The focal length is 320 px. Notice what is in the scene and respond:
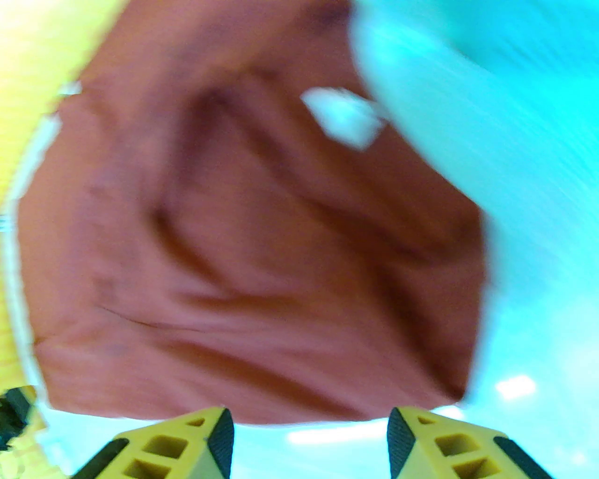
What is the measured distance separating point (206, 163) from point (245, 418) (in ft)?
0.53

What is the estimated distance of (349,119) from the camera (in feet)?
0.47

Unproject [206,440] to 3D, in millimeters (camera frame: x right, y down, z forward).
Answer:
(-24, 46, 65)

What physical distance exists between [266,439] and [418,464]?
138mm

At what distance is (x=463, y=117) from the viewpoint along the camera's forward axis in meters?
0.12

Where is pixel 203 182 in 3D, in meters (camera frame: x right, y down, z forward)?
(-0.059, -0.044, 0.180)

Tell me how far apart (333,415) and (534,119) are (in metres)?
0.19

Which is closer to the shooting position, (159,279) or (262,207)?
(262,207)

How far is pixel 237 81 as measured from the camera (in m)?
0.17

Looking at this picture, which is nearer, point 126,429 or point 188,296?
point 188,296

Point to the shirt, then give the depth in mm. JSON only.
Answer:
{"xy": [252, 262], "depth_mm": 168}

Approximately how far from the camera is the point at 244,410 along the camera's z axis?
0.17 metres

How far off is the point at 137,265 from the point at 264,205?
0.11 metres

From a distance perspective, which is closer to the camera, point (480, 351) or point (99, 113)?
point (480, 351)

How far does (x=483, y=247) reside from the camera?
123 mm

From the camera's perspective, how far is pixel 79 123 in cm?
25.2

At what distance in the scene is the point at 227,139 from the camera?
0.17m

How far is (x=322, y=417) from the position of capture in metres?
0.16
